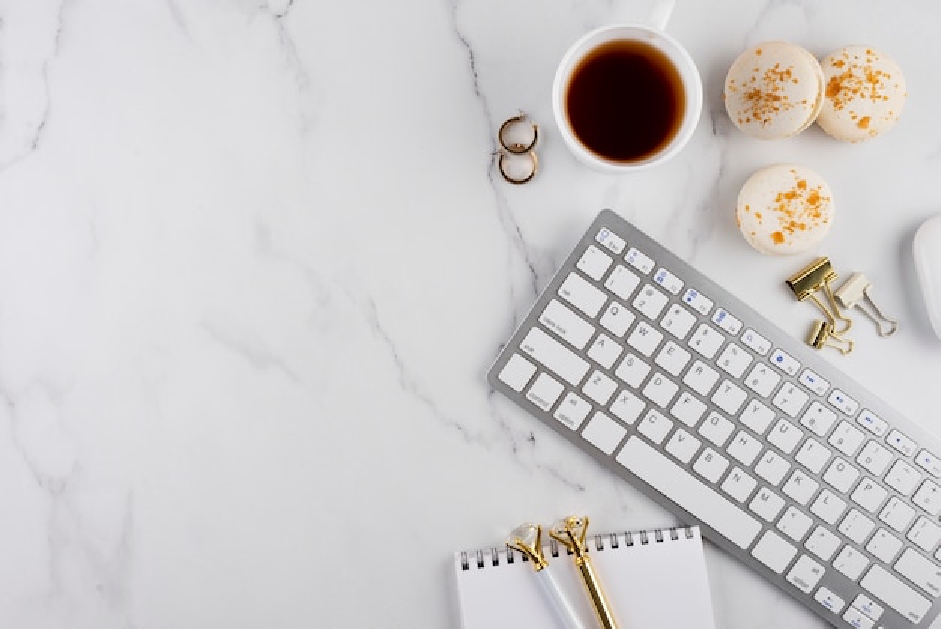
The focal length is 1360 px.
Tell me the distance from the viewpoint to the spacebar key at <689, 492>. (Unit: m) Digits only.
0.735
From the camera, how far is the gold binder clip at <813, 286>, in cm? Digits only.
74.2
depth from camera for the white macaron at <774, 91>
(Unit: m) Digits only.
0.713
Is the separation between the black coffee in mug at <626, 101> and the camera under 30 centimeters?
no
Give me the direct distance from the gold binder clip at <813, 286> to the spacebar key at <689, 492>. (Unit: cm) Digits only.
13.2
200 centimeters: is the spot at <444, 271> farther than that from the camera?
no
